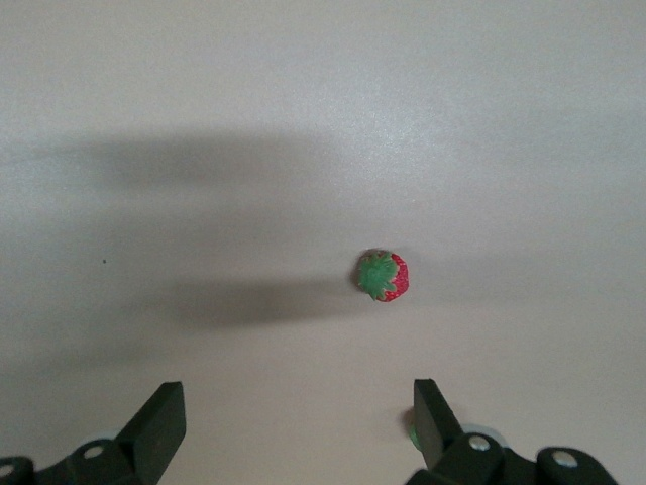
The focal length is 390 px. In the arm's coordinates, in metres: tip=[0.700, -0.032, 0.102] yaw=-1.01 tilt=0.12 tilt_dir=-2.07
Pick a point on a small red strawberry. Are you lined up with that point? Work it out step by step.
Small red strawberry: pixel (382, 268)
Spot straight below the gripper: (299, 298)
Gap right in the picture ≈ 0.051 m
Gap up in the picture ≈ 0.027 m
Picture right, in the arm's axes = (cos(yaw), sin(yaw)) = (cos(-1.01), sin(-1.01)) = (0.532, -0.847)
Picture up, in the arm's axes = (-sin(yaw), cos(yaw)) = (0.847, 0.532)
Move = gap right × picture right + gap up × picture up = 0.051 × (0.532, -0.847) + 0.027 × (0.847, 0.532) = (0.050, -0.029) m
New position = tip + move = (0.700, -0.032) + (0.050, -0.029) = (0.750, -0.061) m
Distance to move = √(0.050² + (-0.029)²) = 0.058 m
Lined up (within 0.02 m)? 0.058 ≥ 0.02, so no
